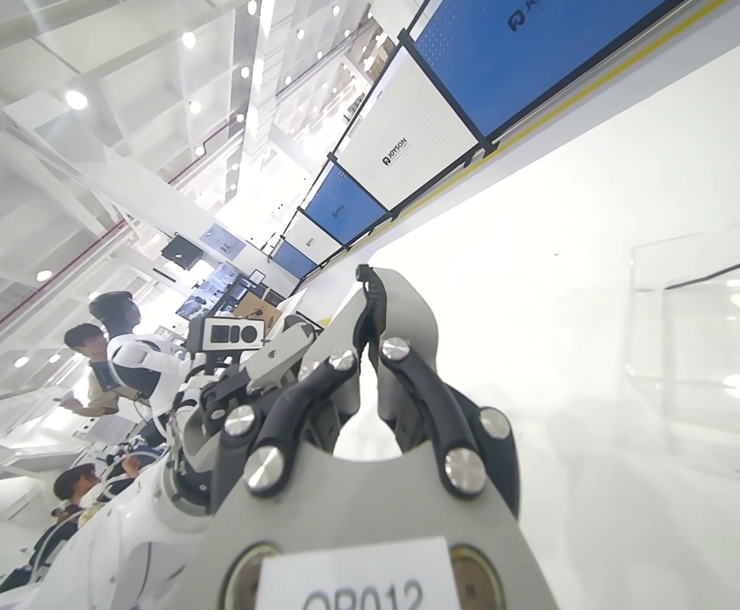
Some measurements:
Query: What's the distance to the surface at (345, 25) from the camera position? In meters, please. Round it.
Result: 5.1
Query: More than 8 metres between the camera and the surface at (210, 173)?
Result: no
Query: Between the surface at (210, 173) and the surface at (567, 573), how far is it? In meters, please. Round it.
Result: 6.8
